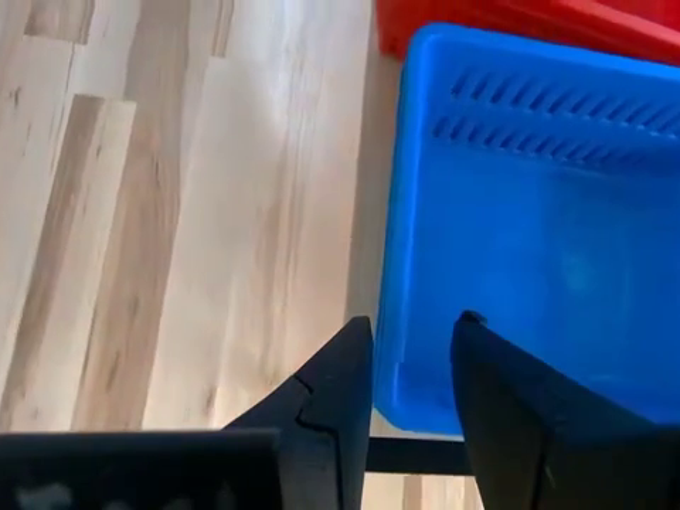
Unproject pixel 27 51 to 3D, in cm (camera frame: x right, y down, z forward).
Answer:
(-22.8, -14.9, 35.4)

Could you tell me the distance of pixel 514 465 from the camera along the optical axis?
0.069 meters

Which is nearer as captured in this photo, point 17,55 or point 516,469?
point 516,469

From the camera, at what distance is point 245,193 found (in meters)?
0.347

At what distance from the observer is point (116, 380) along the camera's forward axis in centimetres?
31.8

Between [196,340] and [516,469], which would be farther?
[196,340]

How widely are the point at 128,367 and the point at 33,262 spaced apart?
0.318ft

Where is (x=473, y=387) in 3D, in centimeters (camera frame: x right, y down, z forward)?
(2.6, 2.5, 8.6)

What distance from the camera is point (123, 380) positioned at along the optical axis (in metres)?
0.318

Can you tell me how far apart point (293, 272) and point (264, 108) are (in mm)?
130

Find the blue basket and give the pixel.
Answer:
[575, 242]

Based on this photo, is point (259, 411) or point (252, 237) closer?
point (259, 411)

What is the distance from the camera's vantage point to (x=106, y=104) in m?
0.351

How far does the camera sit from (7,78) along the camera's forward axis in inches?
13.76

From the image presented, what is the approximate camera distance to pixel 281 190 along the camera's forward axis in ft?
1.145

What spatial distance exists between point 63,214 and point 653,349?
0.401 metres

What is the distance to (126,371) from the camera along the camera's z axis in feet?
1.047

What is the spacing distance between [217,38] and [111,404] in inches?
10.97
